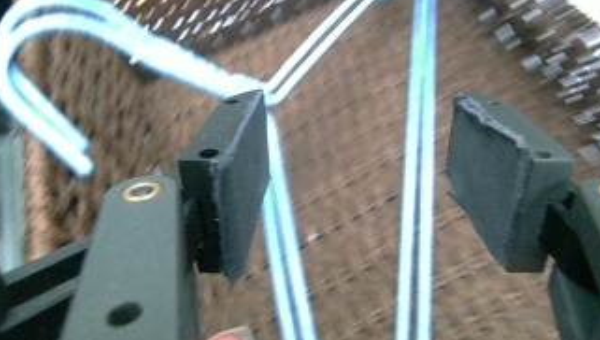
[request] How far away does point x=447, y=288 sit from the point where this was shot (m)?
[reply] approximately 0.204 meters
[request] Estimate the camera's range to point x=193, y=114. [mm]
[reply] approximately 287 millimeters
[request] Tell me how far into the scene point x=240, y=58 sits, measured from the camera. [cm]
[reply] approximately 30.3 centimeters
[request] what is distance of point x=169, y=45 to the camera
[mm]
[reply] approximately 307 millimeters
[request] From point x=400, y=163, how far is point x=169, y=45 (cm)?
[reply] approximately 19.3 centimeters
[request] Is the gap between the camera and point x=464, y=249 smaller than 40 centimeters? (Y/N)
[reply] Y
